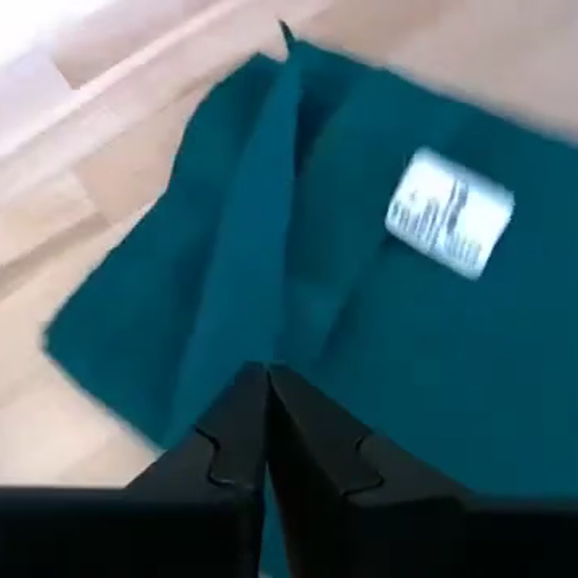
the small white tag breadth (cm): 5.0
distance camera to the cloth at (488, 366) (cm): 22.3
